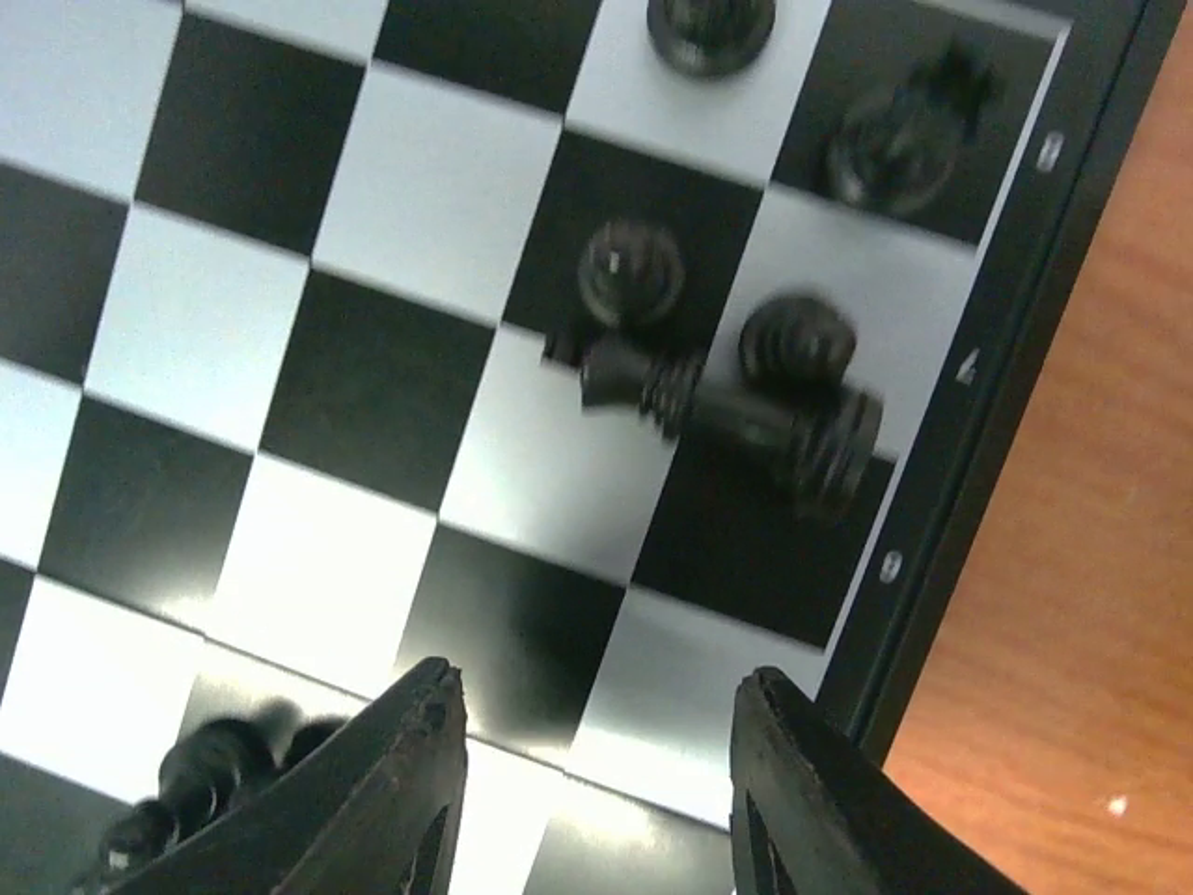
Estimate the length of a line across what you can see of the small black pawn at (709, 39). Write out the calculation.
Actual size ≈ 1.6 cm
Edges: (653, 39), (767, 39)
Apparent size = 767 − 653 = 114 px
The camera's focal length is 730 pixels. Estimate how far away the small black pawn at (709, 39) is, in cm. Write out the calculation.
Distance from the camera = focal length × actual size ÷ apparent size = 730 × 1.6 ÷ 114 = 10.2 cm
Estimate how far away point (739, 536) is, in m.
0.111
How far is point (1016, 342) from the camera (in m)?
0.105
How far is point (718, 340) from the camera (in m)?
0.109
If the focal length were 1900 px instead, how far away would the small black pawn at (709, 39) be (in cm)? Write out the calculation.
Distance from the camera = focal length × actual size ÷ apparent size = 1900 × 1.6 ÷ 114 = 26.7 cm
